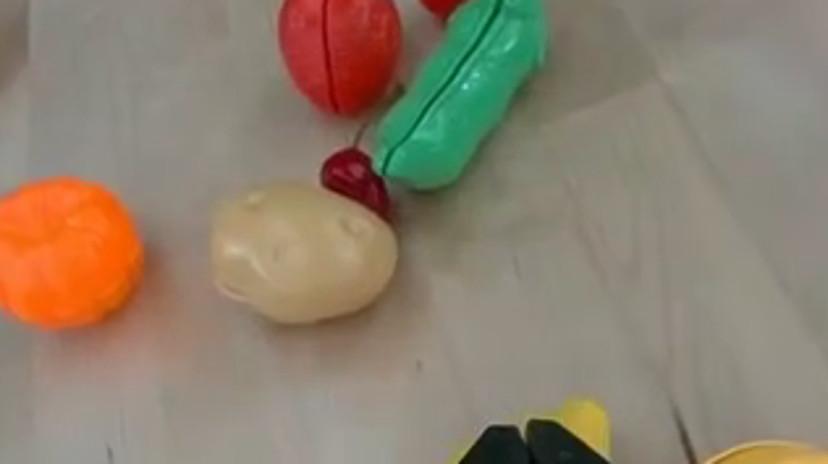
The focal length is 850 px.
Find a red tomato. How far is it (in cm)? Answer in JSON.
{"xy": [339, 40], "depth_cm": 28.2}
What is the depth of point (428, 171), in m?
0.261
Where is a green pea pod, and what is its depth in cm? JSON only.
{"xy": [457, 82], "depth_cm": 26.3}
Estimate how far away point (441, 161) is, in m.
0.260
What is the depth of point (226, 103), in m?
0.328
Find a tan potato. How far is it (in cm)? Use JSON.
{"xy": [300, 255], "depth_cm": 24.2}
